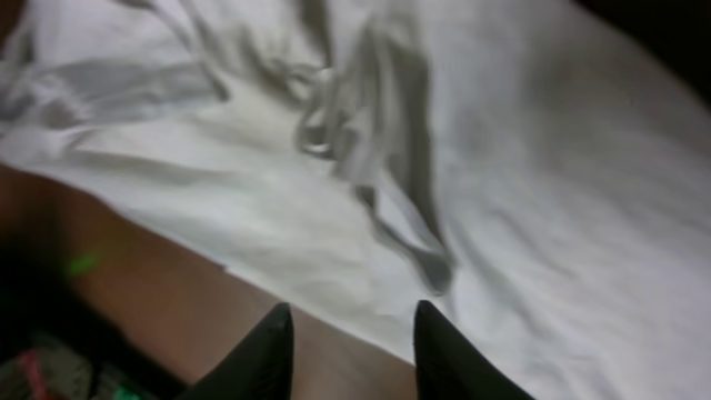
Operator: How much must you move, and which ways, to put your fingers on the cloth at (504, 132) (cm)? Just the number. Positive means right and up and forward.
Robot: 7.0, 3.0, 9.1
